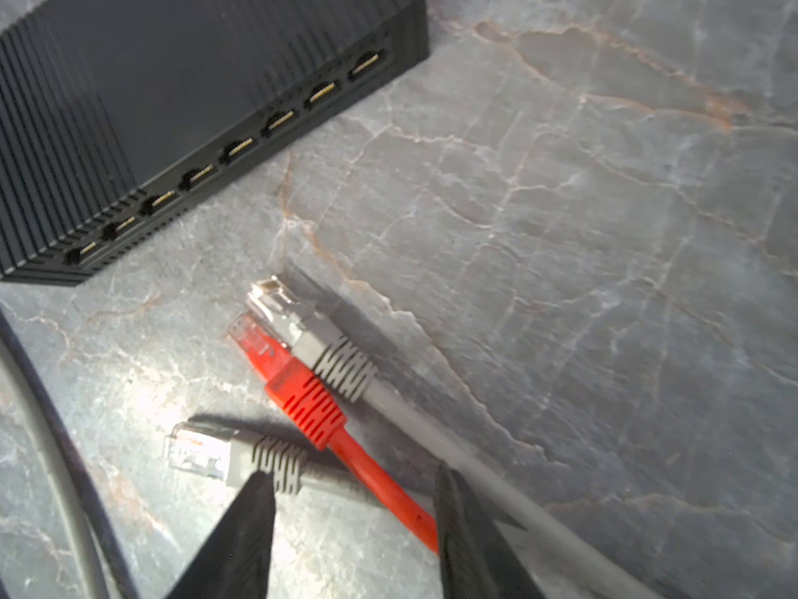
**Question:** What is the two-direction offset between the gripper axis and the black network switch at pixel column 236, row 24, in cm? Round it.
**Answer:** 3 centimetres left, then 9 centimetres up.

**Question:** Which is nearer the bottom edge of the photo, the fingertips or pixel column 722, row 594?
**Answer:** Pixel column 722, row 594.

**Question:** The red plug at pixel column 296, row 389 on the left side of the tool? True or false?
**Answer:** True.

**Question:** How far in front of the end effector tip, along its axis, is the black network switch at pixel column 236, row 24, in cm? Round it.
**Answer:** Approx. 6 centimetres.

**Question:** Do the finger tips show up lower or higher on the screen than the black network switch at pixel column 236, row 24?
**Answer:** Lower.

